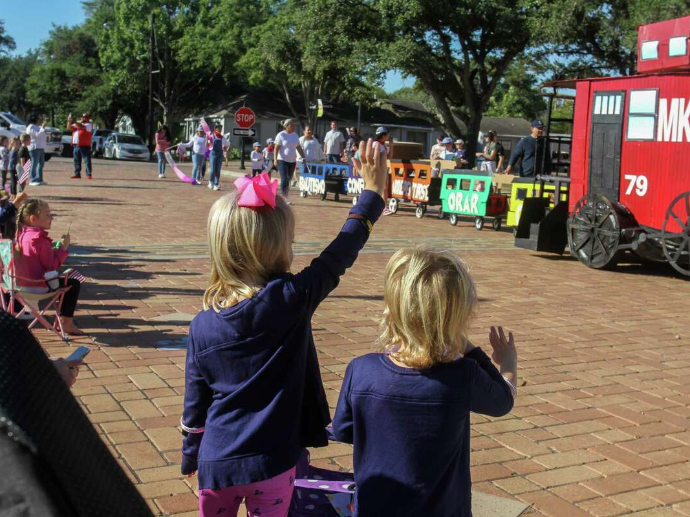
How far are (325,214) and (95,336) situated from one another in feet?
34.5

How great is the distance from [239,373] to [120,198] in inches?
652

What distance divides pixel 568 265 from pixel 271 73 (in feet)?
137

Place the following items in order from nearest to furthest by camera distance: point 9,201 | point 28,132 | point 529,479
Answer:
point 529,479, point 9,201, point 28,132

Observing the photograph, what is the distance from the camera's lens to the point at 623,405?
5.34 meters

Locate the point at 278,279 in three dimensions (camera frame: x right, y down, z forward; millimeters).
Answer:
(-207, 65, 2518)

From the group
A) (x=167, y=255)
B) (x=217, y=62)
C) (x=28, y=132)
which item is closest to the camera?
(x=167, y=255)

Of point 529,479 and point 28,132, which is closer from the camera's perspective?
point 529,479

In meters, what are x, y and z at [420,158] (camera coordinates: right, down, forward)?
(1.98, -2.63, 21.12)

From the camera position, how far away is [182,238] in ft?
39.8

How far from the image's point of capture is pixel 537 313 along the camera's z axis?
26.5 ft

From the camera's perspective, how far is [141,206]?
16.8 meters

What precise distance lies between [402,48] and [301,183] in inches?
439

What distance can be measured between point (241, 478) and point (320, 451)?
1.99m

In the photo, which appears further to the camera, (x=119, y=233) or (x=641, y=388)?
(x=119, y=233)

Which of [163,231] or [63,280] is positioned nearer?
[63,280]

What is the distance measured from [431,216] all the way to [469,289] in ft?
50.9

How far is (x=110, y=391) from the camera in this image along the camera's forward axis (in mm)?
5107

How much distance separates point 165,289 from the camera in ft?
27.5

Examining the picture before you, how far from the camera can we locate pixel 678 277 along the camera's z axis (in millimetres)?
10738

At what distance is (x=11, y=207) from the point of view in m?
7.54

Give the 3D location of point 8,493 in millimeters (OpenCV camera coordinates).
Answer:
(-306, 213, 737)

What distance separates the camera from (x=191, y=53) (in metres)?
54.7
